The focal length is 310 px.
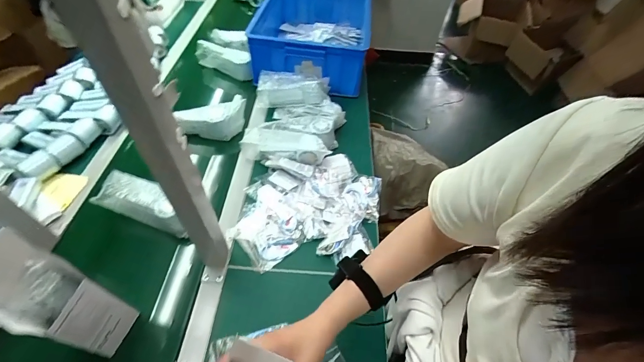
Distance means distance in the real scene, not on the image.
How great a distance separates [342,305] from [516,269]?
0.25 meters

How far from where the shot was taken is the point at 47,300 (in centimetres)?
40.6

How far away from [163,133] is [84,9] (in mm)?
134

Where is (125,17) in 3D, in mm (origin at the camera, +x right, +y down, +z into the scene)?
(-164, -136, 256)

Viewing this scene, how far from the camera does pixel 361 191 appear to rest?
0.71m

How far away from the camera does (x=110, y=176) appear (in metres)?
0.64

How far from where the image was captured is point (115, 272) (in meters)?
0.69

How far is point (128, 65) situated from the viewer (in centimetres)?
27.3

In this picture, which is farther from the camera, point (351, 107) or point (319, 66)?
point (351, 107)

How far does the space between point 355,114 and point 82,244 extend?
812 millimetres

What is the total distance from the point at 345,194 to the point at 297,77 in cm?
40.7

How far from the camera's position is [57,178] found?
697 millimetres

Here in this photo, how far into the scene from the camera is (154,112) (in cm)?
32.0

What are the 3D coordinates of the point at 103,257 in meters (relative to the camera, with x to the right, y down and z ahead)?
(-0.476, 0.167, 0.671)

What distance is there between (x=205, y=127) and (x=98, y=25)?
0.57 metres

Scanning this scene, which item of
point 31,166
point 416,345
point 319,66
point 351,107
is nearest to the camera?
point 416,345

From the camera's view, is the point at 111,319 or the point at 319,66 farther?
the point at 319,66

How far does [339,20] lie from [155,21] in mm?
728

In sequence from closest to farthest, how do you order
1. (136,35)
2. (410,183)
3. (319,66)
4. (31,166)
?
(136,35)
(31,166)
(319,66)
(410,183)

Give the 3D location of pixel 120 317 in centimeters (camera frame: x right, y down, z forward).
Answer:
(-31.2, 21.1, 47.6)

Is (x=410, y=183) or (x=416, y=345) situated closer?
(x=416, y=345)

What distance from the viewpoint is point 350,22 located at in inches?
49.30

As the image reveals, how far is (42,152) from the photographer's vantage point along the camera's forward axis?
0.68 metres
